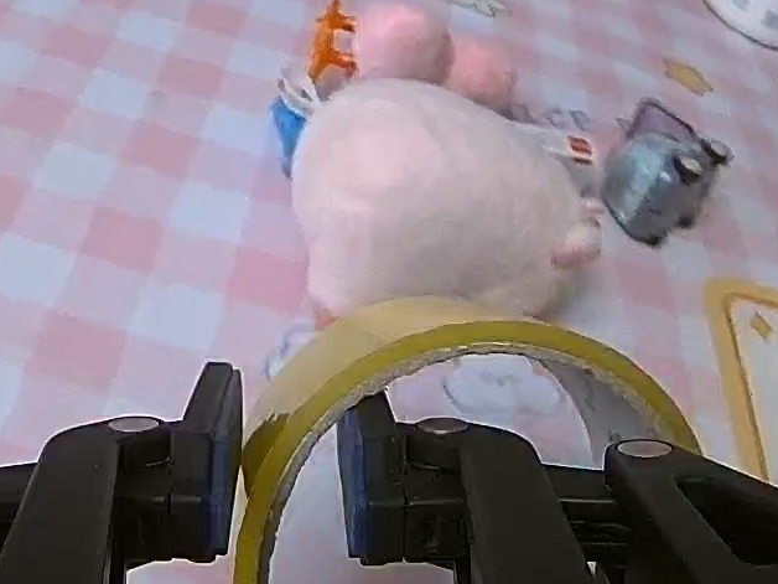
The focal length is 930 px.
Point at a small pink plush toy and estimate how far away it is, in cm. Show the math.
Position in the image: (402, 40)
Opposite edges: (354, 32), (512, 74)
Span in the image = sqrt((512 - 354)**2 + (74 - 32)**2) = 163 px
Actual span ~ 7.0 cm
Distance from the camera = focal length * actual span / span in the image = 930 * 7.0 / 163 = 39.9 cm
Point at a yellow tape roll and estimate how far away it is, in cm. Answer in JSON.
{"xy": [621, 403], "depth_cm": 12.9}
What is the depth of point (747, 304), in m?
0.374
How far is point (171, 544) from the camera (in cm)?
9.5
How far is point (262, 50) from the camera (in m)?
0.425
